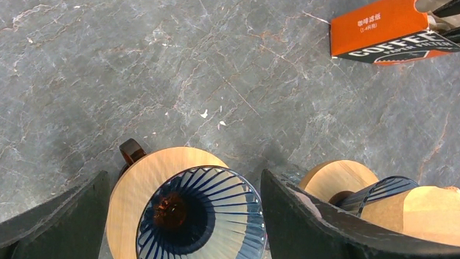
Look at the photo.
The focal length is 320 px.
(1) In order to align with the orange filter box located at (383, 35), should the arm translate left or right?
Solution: The answer is right.
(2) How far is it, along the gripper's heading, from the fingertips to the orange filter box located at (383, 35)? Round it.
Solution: It's 0.25 m.
